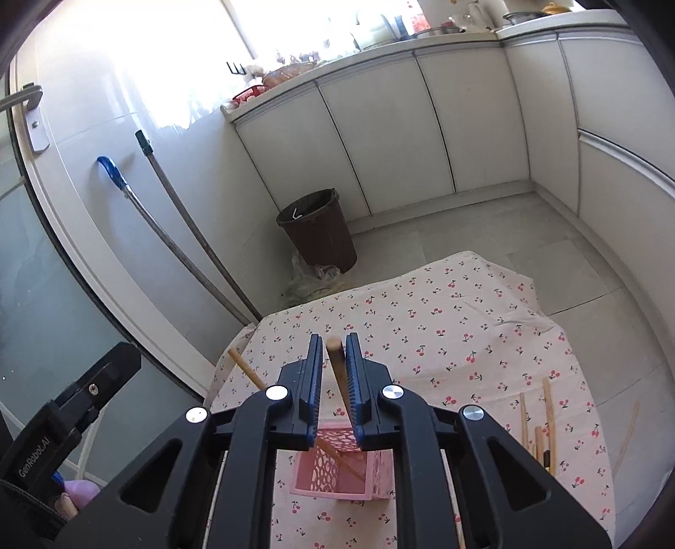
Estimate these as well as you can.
### Hey, how wide's the brown bin in cm?
21.6 centimeters.

### Depth estimate for the pink perforated basket, please. Give it in cm.
21.7 centimeters.

### What depth would a depth sensor at the camera report for the brown bin in cm?
90.2 centimeters.

### What's the depth of the cherry-print cloth in this frame in cm?
34.6 centimeters.

